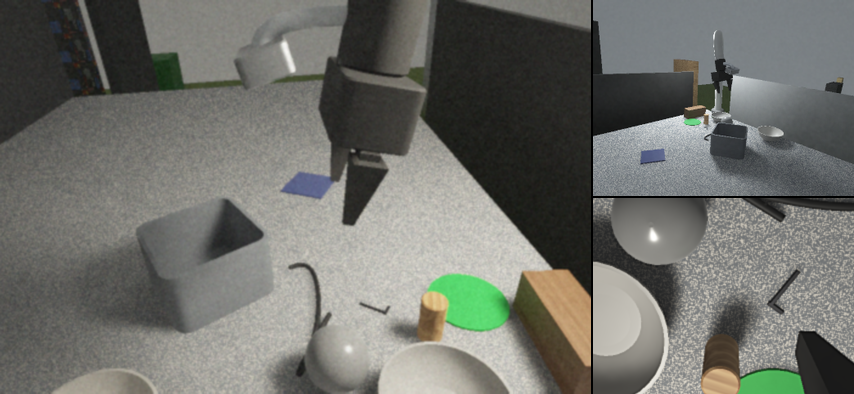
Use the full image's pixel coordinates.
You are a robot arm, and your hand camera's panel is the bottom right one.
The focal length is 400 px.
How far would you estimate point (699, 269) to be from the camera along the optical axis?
322 mm

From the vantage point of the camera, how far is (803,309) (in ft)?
1.09

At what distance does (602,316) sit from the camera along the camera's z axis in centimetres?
33.3

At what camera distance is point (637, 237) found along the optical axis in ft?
0.82

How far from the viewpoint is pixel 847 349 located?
13.54 inches

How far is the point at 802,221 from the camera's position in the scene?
309 millimetres

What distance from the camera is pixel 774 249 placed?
1.038 feet
